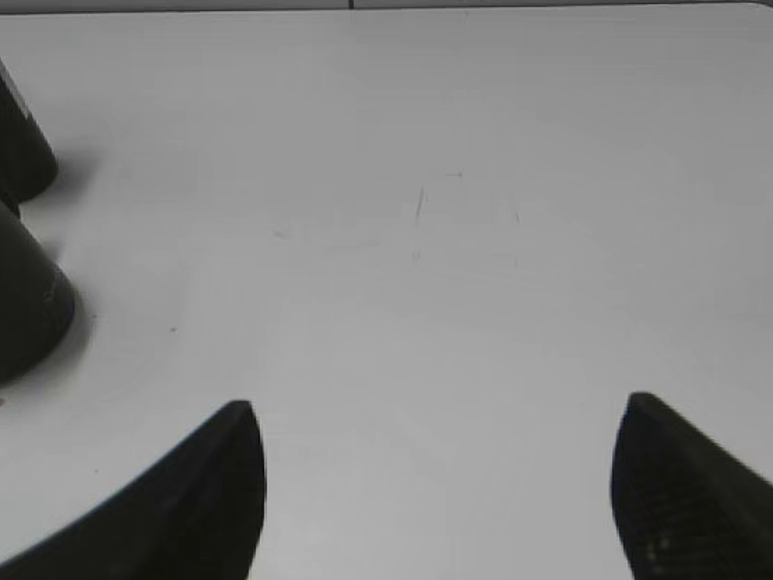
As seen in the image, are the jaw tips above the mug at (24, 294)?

No.

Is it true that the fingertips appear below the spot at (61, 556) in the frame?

No.

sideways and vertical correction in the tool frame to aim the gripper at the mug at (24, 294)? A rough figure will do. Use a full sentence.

The alignment correction needed for the mug at (24, 294) in the tool frame is 21 cm left and 7 cm down.

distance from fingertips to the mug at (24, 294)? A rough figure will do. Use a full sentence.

Measured from the fingertips, the mug at (24, 294) is 32 cm away.

